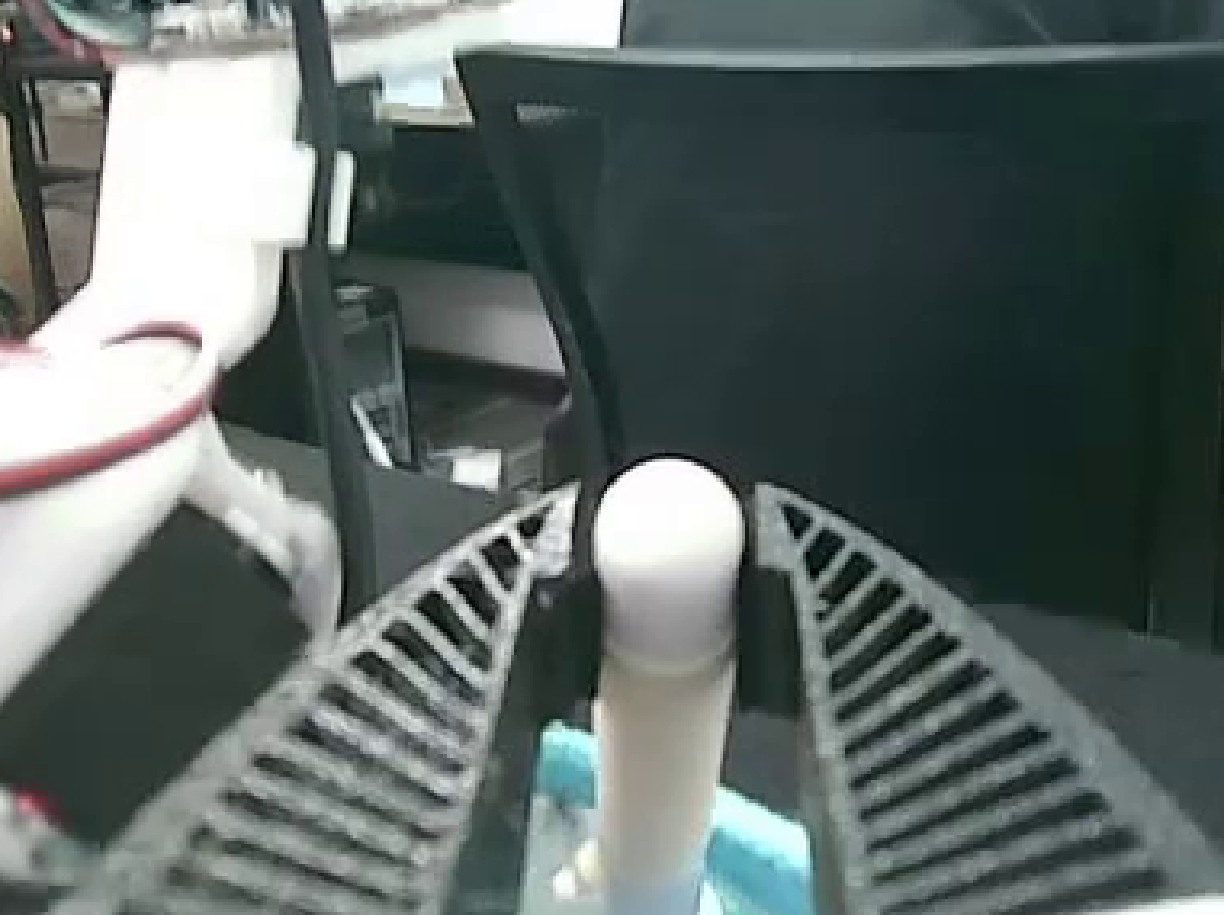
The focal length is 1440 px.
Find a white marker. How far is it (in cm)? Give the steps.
Pixel: (666, 653)
Endpoints: (602, 762), (721, 762)
Span in pixels = 721 - 602 = 119 px
Real span ~ 1.1 cm
Depth = focal length * real span / span in pixels = 1440 * 1.1 / 119 = 13.3 cm
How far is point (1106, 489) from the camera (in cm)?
71.6
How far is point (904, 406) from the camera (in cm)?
73.9
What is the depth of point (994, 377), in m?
0.714
